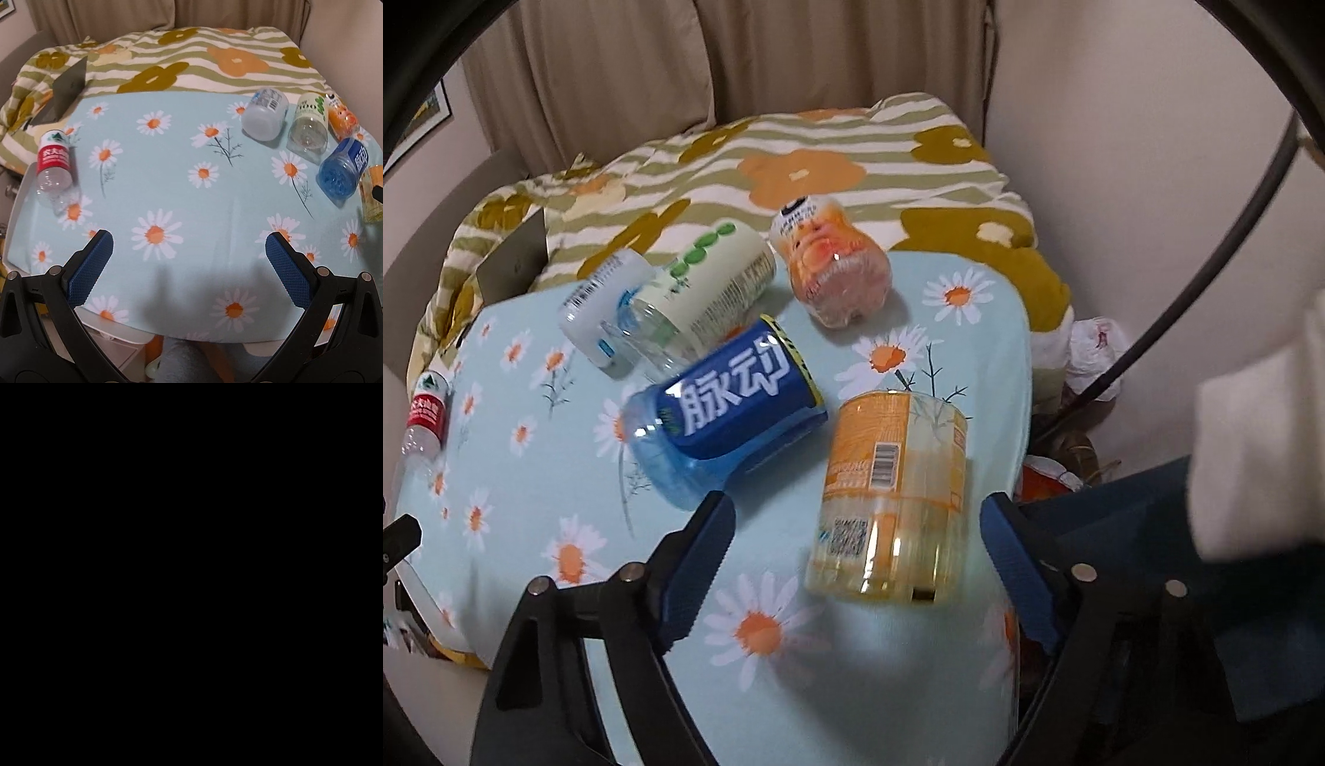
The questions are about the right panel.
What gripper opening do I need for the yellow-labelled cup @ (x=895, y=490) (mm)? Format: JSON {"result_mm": 55}
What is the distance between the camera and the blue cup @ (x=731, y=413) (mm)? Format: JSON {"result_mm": 143}
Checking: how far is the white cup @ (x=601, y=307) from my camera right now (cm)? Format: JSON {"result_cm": 19.4}
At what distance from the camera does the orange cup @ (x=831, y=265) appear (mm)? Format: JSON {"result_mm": 187}
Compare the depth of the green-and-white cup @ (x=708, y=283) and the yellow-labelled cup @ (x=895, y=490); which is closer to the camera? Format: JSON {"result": "yellow-labelled cup"}
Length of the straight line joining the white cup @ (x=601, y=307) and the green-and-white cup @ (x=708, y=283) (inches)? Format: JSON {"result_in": 3.4}
